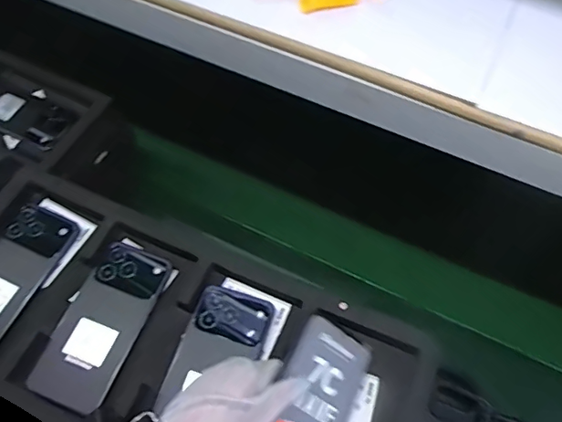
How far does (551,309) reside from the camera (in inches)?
33.00

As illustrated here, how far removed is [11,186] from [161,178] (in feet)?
0.868

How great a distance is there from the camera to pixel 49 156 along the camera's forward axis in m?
0.696

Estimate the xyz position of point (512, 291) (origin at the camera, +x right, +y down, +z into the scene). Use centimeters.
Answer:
(39.2, 13.7, 87.1)

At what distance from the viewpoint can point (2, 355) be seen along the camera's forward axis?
0.476 metres

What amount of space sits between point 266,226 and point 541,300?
0.472 m

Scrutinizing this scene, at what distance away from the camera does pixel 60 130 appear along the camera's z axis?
741 millimetres

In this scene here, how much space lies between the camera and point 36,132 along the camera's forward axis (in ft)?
2.395

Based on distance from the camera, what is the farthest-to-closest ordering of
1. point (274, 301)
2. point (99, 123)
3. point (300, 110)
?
point (300, 110) > point (99, 123) > point (274, 301)

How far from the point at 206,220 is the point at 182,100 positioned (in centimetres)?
20.7

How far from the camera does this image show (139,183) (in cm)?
78.2

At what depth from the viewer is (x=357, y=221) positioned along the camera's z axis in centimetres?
91.4

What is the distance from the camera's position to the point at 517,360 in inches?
32.04

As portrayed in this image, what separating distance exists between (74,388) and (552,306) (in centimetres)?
73.4

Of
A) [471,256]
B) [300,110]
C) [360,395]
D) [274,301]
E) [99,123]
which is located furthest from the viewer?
[471,256]

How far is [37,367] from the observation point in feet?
1.557

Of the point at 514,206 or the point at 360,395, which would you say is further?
the point at 514,206

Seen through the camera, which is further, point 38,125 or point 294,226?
point 294,226

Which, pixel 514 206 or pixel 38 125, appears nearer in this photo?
pixel 38 125

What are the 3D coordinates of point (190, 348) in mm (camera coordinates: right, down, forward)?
(-87, 131, 486)

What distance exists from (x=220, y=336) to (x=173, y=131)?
0.385 metres

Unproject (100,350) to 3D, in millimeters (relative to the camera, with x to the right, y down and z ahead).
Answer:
(-172, 133, 484)

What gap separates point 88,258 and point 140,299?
74mm
